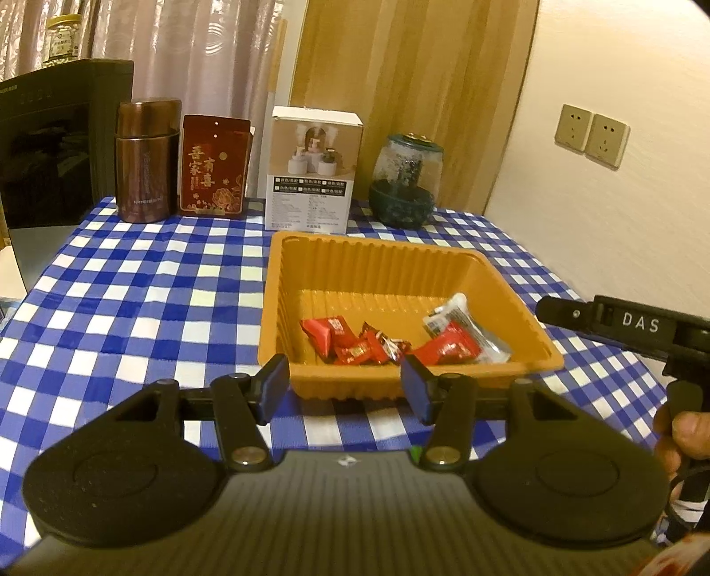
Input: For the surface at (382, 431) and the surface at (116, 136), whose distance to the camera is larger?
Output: The surface at (116, 136).
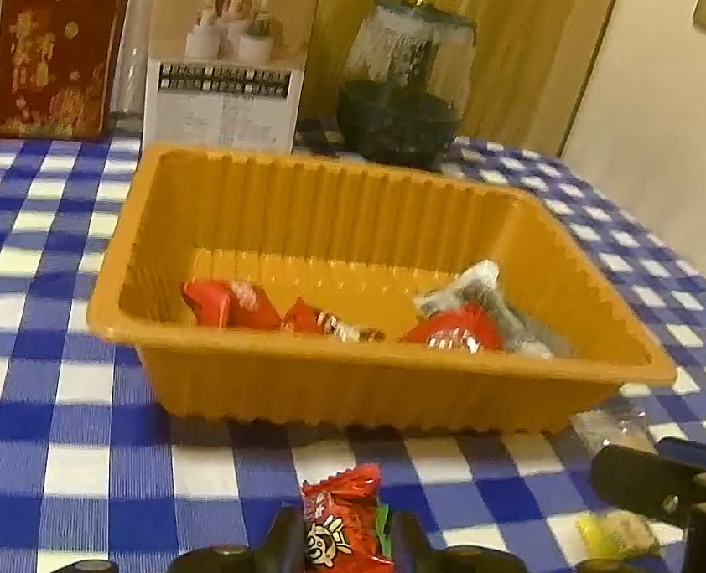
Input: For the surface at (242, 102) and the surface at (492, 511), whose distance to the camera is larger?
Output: The surface at (242, 102).
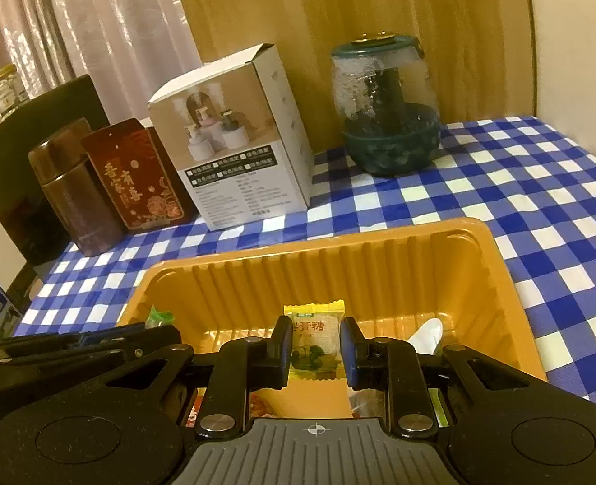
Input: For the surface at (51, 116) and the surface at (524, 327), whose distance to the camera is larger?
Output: The surface at (51, 116).
